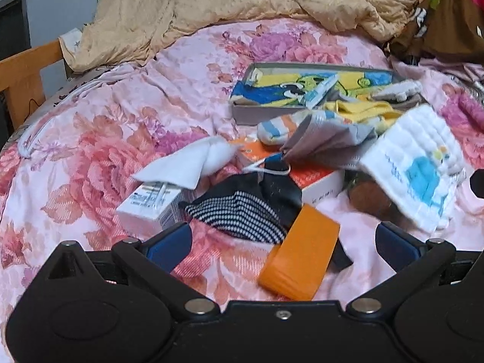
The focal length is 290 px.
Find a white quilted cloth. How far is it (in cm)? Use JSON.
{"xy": [414, 160], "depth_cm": 27.2}
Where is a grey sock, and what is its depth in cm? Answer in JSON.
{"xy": [330, 141], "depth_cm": 27.7}
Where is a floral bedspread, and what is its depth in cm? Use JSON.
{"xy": [90, 129], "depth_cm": 29.5}
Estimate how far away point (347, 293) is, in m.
0.206
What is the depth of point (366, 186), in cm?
28.9
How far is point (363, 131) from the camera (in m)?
0.277
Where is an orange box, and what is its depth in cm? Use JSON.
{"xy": [301, 261], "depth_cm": 19.7}
